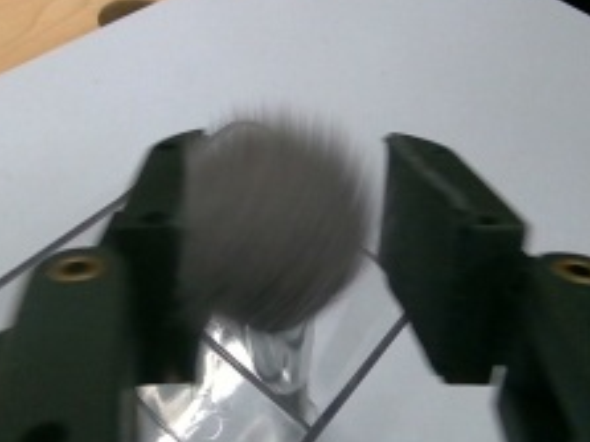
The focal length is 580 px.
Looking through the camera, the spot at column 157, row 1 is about 340 millimeters away.
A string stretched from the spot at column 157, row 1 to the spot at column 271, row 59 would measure 79 millimeters.
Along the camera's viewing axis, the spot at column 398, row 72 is 344 millimeters out.
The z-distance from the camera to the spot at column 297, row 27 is 352 millimeters.
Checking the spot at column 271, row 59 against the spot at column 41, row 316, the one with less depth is the spot at column 41, row 316.
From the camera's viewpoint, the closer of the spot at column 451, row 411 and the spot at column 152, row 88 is the spot at column 451, row 411.
